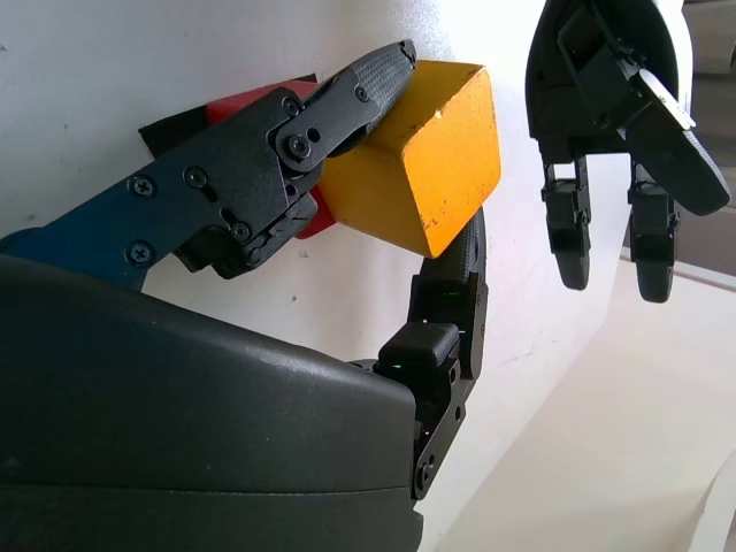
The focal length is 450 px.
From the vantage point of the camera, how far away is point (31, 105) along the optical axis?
0.455 feet

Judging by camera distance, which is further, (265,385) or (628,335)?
(628,335)

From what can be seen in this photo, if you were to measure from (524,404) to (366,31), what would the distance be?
21.76 inches

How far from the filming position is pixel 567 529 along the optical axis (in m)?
0.56

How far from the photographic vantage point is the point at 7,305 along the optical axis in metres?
0.05

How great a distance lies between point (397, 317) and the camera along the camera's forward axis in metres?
0.34

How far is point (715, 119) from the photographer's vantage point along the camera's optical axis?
35.03 inches

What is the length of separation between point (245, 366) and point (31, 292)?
27 mm

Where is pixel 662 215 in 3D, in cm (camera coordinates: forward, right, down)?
(22.6, 14.4, -3.1)

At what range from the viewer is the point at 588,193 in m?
0.28

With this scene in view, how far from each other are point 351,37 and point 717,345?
2.516 feet

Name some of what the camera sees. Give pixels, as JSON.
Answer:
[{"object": "yellow block", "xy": [424, 160]}, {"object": "red block", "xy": [230, 106]}]

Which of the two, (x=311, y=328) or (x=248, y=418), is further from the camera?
(x=311, y=328)

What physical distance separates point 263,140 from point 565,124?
202 millimetres

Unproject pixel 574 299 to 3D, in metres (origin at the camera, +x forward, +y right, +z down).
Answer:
(0.624, 0.273, 0.031)

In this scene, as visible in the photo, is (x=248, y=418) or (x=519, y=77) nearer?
(x=248, y=418)

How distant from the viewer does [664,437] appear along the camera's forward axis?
2.048 feet

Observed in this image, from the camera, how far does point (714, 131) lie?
90.1 centimetres
